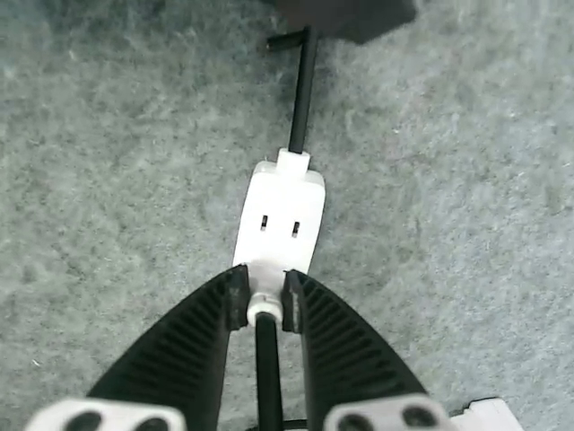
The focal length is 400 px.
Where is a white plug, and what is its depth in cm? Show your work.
Position in the image: (282, 215)
Opposite edges: (239, 230), (314, 247)
Apparent size = √((314 − 239)² + (247 − 230)²) = 77 px
True size ≈ 2.8 cm
Depth = focal length × true size ÷ apparent size = 400 × 2.8 ÷ 77 = 14.5 cm
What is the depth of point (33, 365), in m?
0.189
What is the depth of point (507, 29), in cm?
14.4
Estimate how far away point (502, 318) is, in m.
0.208
